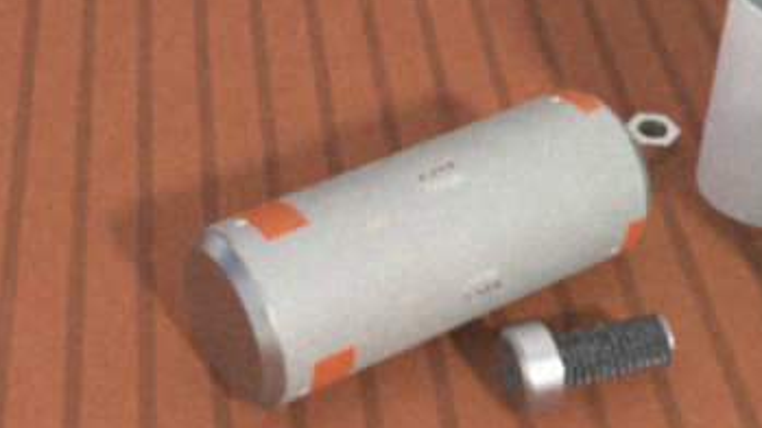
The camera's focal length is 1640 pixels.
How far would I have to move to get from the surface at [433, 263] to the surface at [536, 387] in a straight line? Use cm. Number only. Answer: 4.3
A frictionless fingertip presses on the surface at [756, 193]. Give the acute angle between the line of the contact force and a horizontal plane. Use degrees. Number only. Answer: 0
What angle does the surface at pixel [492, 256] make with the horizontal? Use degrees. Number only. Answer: 68
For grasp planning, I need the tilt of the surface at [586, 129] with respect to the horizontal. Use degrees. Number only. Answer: 16
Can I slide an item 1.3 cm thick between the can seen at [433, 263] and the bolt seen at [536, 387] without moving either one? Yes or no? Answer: no
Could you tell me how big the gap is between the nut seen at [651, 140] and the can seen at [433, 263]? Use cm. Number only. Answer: 3.5
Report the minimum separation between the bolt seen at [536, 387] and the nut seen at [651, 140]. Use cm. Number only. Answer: 8.8
